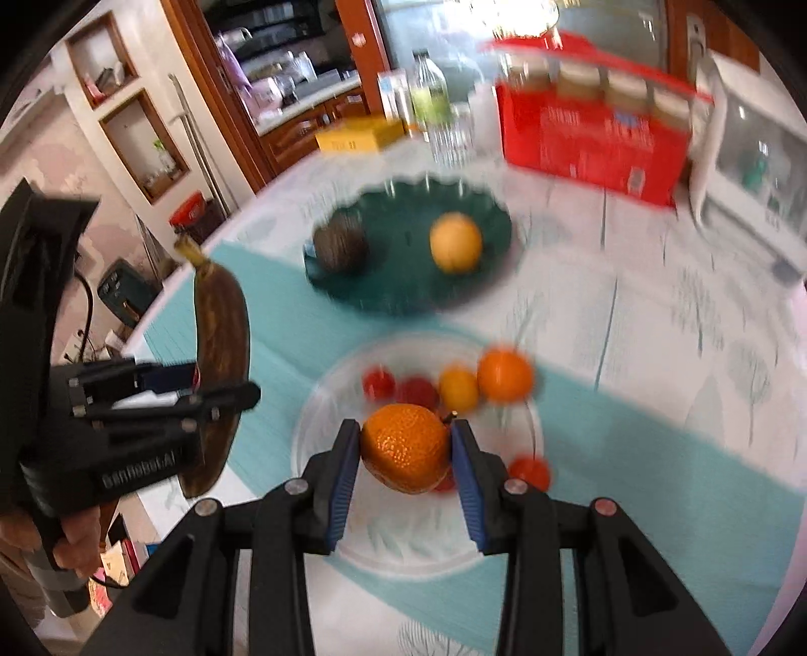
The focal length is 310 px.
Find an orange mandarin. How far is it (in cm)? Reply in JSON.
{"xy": [403, 447], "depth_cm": 10.1}
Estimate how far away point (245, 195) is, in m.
1.25
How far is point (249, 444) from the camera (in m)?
0.26
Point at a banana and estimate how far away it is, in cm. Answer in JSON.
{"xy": [222, 322], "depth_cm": 15.5}
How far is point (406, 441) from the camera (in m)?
0.10
